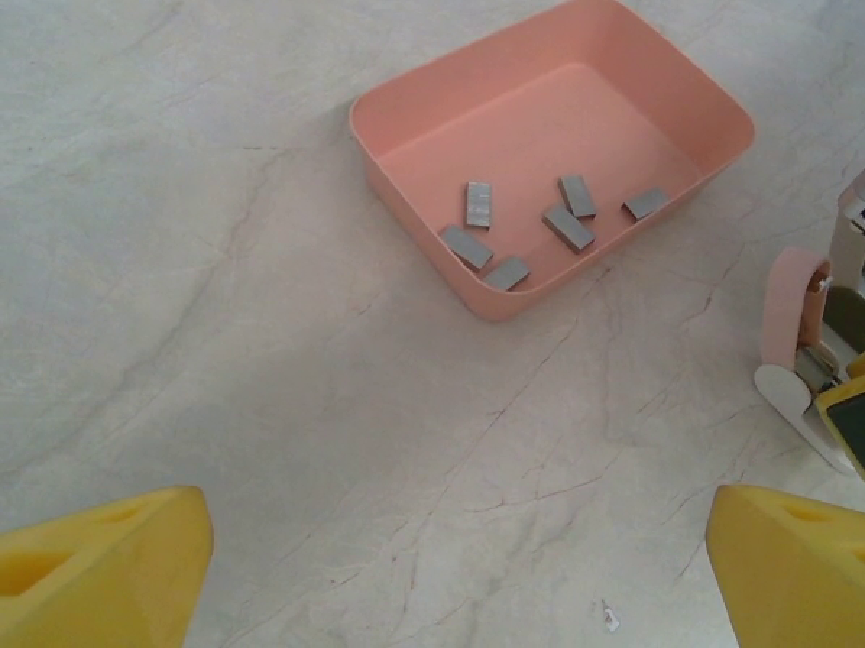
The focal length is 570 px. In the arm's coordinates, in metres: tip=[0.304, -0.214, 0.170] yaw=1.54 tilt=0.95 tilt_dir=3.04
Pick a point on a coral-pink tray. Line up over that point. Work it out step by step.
Coral-pink tray: pixel (434, 91)
Going straight down, the gripper lands at: (418, 571)
Gap right in the picture: about 0.001 m
Gap up in the picture: about 0.229 m
Picture right, in the arm's axes = (cos(yaw), sin(yaw)) = (cos(1.54), sin(1.54)) = (0.031, 1.000)
Picture up, in the arm's axes = (-sin(yaw), cos(yaw)) = (-1.000, 0.031)
Move = gap right * picture right + gap up * picture up = 0.001 * (0.031, 1.000) + 0.229 * (-1.000, 0.031) = (-0.229, 0.008) m
Goal = tip + move = (0.304, -0.214) + (-0.229, 0.008) = (0.075, -0.206) m
Distance to move = sqrt((-0.229)^2 + 0.008^2) = 0.229 m
Lined up before moving (within 0.02 m)? 0.229 >= 0.02, so no
